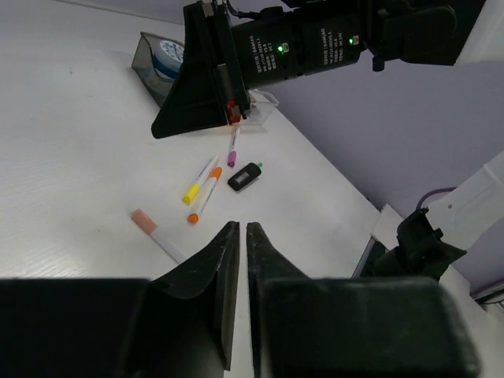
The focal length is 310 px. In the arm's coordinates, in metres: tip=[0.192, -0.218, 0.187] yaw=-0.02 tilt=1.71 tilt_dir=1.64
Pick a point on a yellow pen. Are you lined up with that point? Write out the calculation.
Yellow pen: at (190, 196)
Spot straight below the gripper: (129, 355)
Offset right in the picture ~ 0.018 m
Offset up in the picture ~ 0.197 m
Picture right, in the arm's axes = (cos(yaw), sin(yaw)) = (cos(-0.02), sin(-0.02)) = (1.000, -0.020)
Picture up, in the arm's axes = (-sin(yaw), cos(yaw)) = (0.020, 1.000)
Move = offset right * picture right + offset up * picture up = 0.018 * (1.000, -0.020) + 0.197 * (0.020, 1.000) = (0.022, 0.197) m
New position = tip + move = (0.192, -0.218) + (0.022, 0.197) = (0.214, -0.021) m
Distance to move = sqrt(0.022**2 + 0.197**2) = 0.198 m
Lined up (within 0.02 m)? 0.198 >= 0.02, so no
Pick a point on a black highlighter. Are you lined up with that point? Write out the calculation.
Black highlighter: at (250, 172)
Spot straight below the gripper: (129, 355)
Offset right in the picture ~ 0.106 m
Offset up in the picture ~ 0.299 m
Picture right, in the arm's axes = (cos(yaw), sin(yaw)) = (cos(-0.02), sin(-0.02)) = (1.000, -0.020)
Picture up, in the arm's axes = (-sin(yaw), cos(yaw)) = (0.020, 1.000)
Move = offset right * picture right + offset up * picture up = 0.106 * (1.000, -0.020) + 0.299 * (0.020, 1.000) = (0.112, 0.297) m
New position = tip + move = (0.192, -0.218) + (0.112, 0.297) = (0.304, 0.079) m
Distance to move = sqrt(0.112**2 + 0.297**2) = 0.317 m
Lined up (within 0.02 m)? 0.317 >= 0.02, so no
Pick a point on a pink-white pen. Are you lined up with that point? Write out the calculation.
Pink-white pen: at (231, 159)
Spot straight below the gripper: (129, 355)
Offset right in the picture ~ 0.074 m
Offset up in the picture ~ 0.321 m
Picture right, in the arm's axes = (cos(yaw), sin(yaw)) = (cos(-0.02), sin(-0.02)) = (1.000, -0.020)
Picture up, in the arm's axes = (-sin(yaw), cos(yaw)) = (0.020, 1.000)
Move = offset right * picture right + offset up * picture up = 0.074 * (1.000, -0.020) + 0.321 * (0.020, 1.000) = (0.080, 0.320) m
New position = tip + move = (0.192, -0.218) + (0.080, 0.320) = (0.272, 0.102) m
Distance to move = sqrt(0.080**2 + 0.320**2) = 0.330 m
Lined up (within 0.02 m)? 0.330 >= 0.02, so no
